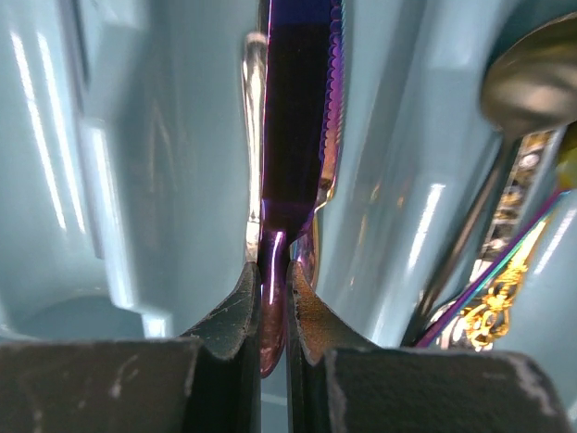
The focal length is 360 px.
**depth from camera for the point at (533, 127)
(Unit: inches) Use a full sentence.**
The point at (533, 127) has a depth from the camera of 5.7 inches.

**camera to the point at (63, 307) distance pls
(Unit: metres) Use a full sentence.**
In this image, the depth of the point at (63, 307) is roughly 0.266 metres.

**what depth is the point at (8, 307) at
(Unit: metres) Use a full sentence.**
The depth of the point at (8, 307) is 0.240 metres.

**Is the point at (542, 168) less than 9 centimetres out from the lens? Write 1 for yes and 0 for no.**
0

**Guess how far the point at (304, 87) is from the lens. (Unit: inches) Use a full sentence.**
The point at (304, 87) appears at a camera distance of 4.4 inches.

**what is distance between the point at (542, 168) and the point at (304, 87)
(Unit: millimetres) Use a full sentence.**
A straight line from the point at (542, 168) to the point at (304, 87) would be 128 millimetres long.

